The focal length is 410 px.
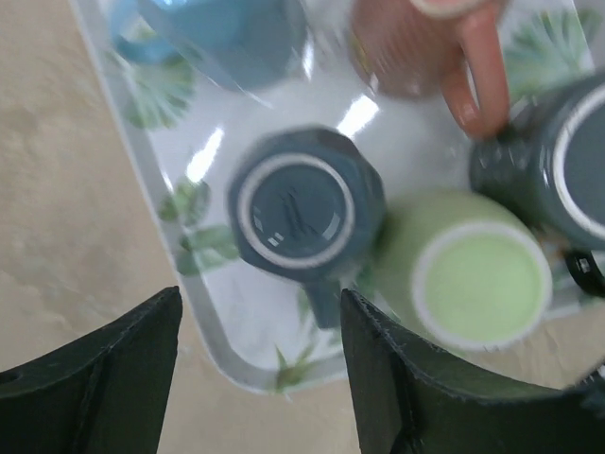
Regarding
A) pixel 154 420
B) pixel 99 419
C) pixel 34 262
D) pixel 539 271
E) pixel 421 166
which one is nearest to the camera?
pixel 99 419

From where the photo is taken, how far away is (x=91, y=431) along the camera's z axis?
7.3 centimetres

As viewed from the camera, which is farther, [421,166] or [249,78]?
[421,166]

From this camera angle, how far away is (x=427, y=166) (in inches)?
10.54

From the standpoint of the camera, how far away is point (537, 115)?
7.49 inches

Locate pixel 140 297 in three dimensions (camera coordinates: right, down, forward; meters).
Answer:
(-0.126, 0.055, 0.308)

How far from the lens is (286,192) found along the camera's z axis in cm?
16.4

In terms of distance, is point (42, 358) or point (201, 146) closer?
point (42, 358)

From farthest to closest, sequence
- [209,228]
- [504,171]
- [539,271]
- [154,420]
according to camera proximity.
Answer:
[209,228], [504,171], [539,271], [154,420]

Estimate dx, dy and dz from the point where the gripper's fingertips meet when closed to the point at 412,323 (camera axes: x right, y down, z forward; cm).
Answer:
(6.4, 1.7, 3.5)

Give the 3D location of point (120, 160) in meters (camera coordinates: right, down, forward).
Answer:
(-0.137, -0.050, 0.298)

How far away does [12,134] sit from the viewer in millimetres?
307

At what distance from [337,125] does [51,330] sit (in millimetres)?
279

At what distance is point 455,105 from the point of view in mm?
230

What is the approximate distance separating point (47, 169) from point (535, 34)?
352mm

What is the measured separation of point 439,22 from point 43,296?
0.336m

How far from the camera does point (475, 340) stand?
0.174 m

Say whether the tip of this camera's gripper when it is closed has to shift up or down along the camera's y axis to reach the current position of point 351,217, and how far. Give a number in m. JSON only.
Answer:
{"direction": "up", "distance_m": 0.030}

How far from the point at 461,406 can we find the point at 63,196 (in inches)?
13.05

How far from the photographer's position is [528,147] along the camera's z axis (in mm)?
188

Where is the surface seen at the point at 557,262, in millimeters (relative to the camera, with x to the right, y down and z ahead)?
(162, 23, 266)

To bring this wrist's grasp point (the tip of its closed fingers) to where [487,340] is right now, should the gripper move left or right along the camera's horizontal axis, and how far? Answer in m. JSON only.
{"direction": "right", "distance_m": 0.093}

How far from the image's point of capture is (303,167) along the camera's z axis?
0.162m

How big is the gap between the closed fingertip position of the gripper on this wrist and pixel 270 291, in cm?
14.4

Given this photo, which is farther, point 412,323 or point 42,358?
point 412,323

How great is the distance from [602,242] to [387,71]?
13.4 cm

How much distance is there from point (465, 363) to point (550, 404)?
45mm
